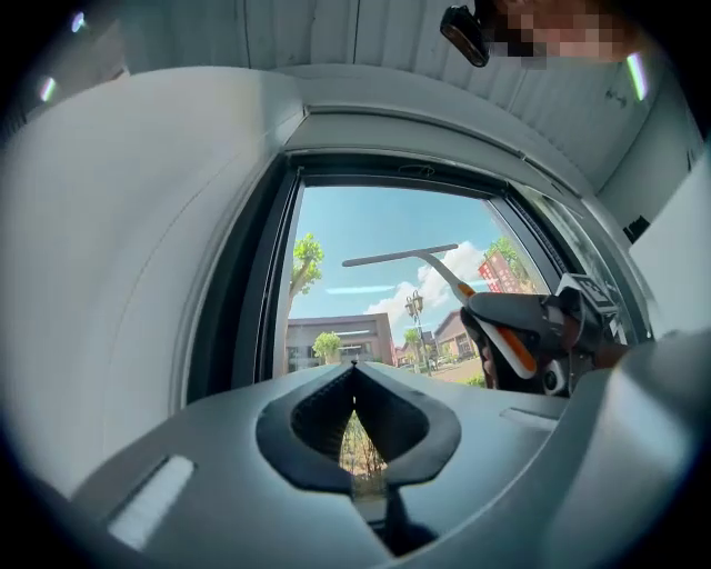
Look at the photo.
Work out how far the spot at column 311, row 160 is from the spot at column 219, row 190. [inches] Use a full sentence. The spot at column 311, row 160 and the spot at column 219, row 190 sit about 12.2 in from each other.
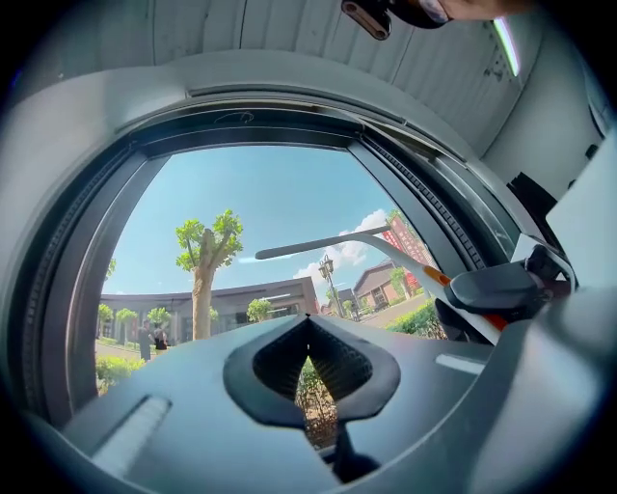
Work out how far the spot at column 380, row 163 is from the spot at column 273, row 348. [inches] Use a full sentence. The spot at column 380, row 163 and the spot at column 273, row 348 sit about 19.1 in from each other.
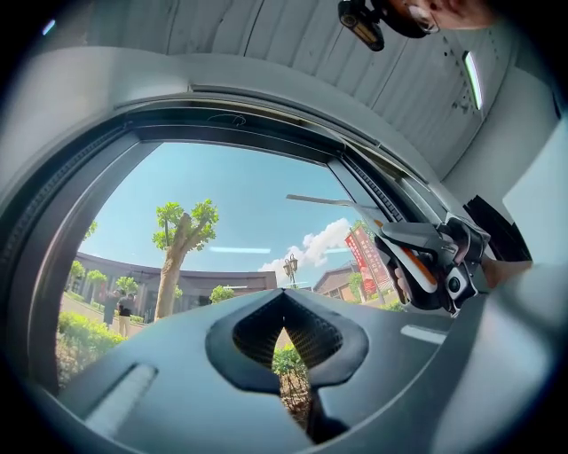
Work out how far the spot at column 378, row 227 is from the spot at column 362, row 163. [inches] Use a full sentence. The spot at column 378, row 227 and the spot at column 362, row 163 sit about 13.3 in from each other.
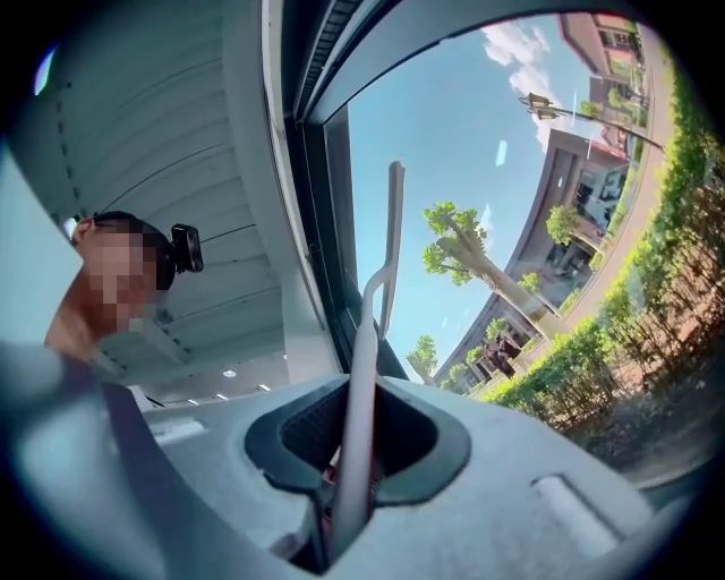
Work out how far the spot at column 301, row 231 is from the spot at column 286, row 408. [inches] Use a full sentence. The spot at column 301, row 231 and the spot at column 286, row 408 sit about 22.3 in from each other.
